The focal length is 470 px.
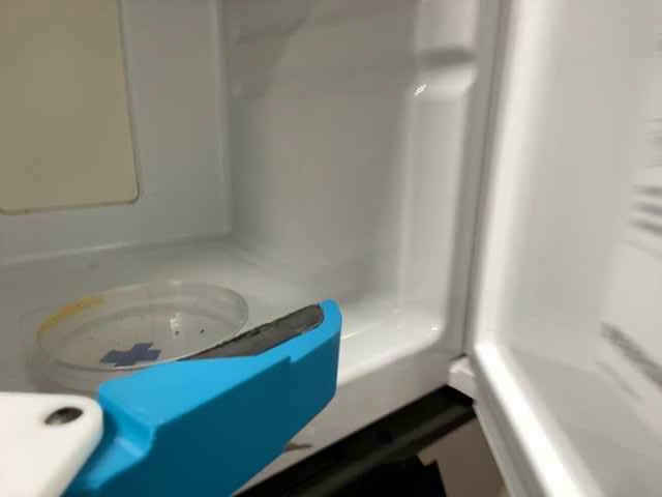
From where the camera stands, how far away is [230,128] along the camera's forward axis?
1.241 ft

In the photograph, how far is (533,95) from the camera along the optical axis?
0.178 metres

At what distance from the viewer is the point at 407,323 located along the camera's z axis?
0.240 meters

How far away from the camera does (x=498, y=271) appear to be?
0.206 metres

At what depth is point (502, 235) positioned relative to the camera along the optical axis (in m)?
0.199

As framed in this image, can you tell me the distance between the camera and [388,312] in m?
0.252
